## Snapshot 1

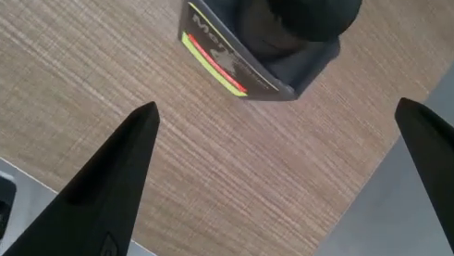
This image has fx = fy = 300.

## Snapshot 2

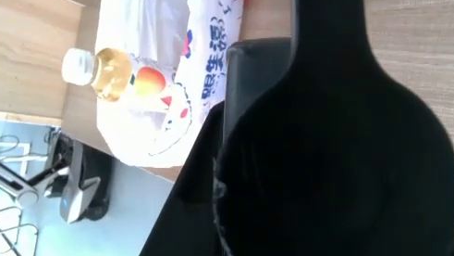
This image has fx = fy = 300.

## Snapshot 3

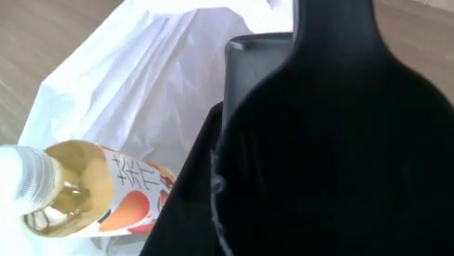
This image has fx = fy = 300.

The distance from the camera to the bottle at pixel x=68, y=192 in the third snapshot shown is 21 cm.
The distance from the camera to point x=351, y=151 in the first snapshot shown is 24 cm.
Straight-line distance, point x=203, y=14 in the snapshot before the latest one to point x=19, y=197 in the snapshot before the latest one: 197 cm.
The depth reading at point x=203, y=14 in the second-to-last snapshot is 35 cm.
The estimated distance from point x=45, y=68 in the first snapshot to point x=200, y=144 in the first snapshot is 10 cm.
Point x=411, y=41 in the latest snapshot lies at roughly 30 cm from the camera.
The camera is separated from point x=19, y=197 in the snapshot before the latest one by 184 cm.
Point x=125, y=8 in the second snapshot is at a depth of 45 cm.
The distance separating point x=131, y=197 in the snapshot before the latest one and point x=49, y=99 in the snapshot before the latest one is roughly 121 cm.
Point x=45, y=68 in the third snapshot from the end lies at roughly 18 cm from the camera.
